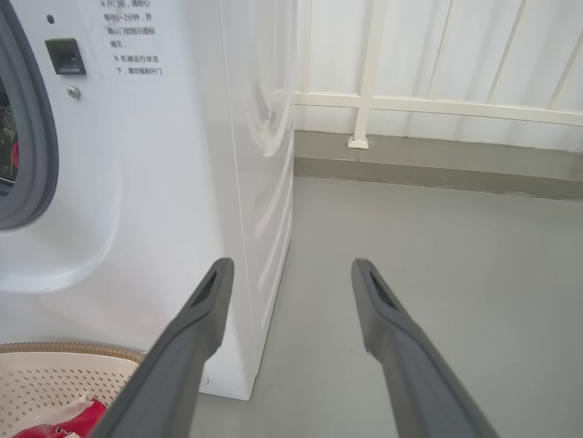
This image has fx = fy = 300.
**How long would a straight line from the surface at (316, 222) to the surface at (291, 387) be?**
411 mm

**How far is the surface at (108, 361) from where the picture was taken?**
337 mm

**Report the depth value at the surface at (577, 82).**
853 mm

